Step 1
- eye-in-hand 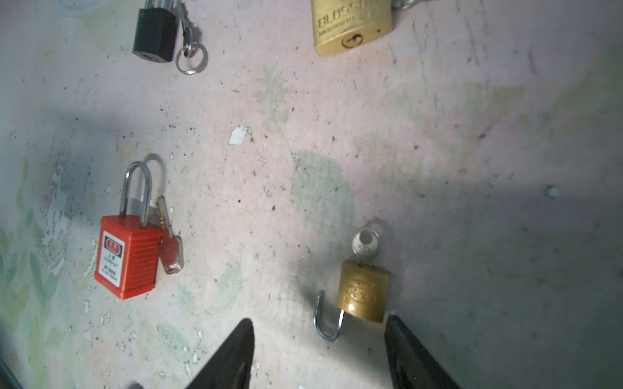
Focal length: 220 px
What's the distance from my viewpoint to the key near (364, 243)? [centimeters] Around 9.8 cm
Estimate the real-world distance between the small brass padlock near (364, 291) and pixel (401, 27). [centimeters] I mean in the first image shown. Around 10.9 cm
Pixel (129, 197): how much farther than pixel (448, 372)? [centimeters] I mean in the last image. Around 8.8 cm
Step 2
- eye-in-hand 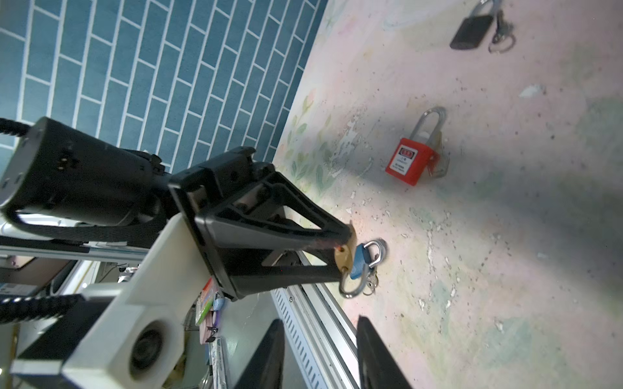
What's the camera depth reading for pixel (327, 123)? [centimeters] Around 47.3 cm
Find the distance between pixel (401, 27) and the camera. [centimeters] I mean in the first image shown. Around 9.6 cm
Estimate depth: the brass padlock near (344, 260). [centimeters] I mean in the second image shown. Around 12.8 cm
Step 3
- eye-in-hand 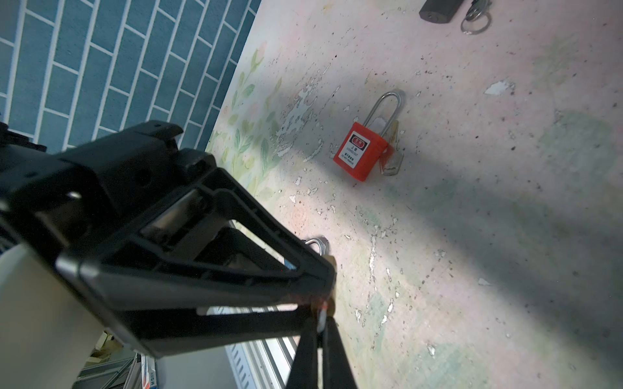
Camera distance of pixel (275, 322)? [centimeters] Around 9.7 cm
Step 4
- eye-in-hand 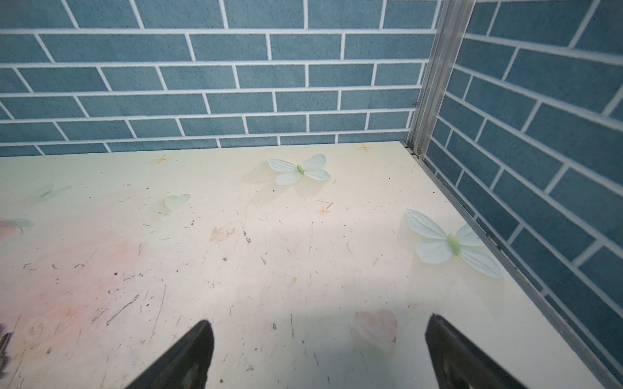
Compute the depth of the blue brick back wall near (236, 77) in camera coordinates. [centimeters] Around 38.6 cm
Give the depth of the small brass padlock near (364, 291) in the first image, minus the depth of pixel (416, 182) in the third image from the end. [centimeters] -17.6 cm
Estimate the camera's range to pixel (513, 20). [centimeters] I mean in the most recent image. Around 27.4 cm
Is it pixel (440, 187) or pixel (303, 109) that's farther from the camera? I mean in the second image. Pixel (303, 109)
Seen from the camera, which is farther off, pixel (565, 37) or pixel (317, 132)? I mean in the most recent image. Pixel (317, 132)
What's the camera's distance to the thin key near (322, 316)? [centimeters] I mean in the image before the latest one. Around 9.0 cm
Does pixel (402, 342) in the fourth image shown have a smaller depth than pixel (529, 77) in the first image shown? No
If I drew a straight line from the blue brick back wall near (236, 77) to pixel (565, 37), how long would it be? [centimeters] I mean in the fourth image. Around 42.9 cm
